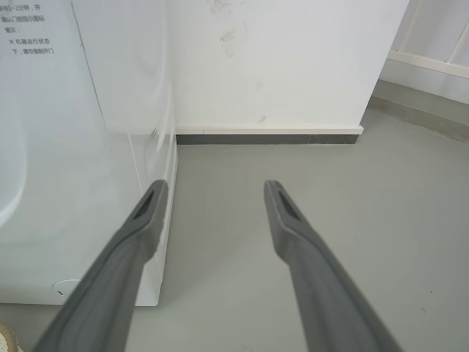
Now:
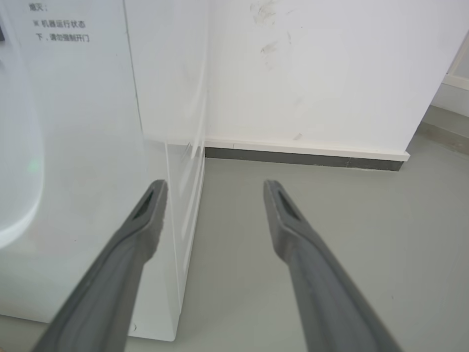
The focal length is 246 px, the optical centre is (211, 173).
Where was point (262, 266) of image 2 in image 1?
[233, 237]
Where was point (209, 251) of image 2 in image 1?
[186, 229]
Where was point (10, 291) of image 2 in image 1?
[3, 276]
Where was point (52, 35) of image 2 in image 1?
[24, 50]
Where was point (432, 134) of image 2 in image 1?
[385, 108]
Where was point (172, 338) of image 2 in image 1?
[155, 303]
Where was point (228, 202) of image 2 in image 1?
[201, 184]
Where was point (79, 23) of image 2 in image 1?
[44, 40]
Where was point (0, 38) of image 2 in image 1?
out of view
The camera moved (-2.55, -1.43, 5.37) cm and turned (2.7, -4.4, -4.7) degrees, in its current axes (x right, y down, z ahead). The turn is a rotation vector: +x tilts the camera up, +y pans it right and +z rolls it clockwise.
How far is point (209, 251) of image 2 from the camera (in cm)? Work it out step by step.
In image 1: (186, 229)
Lens distortion: small
Corrected for the turn = (186, 229) rotated by (-2.7, 4.4, 4.7) degrees = (200, 239)
Disparity in y = 239 − 251 = -12 px
Pixels from centre = 239 − 173 = 66 px
Depth = (focal length × move down − pixels from centre × move ahead) ÷ disparity = (246 × (-1.43) − 66 × 5.37) ÷ (-12) = (-351.78 − 354.42) ÷ (-12) = -706.2 ÷ (-12) = 58.9 cm
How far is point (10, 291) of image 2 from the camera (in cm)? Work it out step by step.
In image 1: (3, 276)
Lens distortion: too large to triangulate
Depth ≈ 34.6 cm
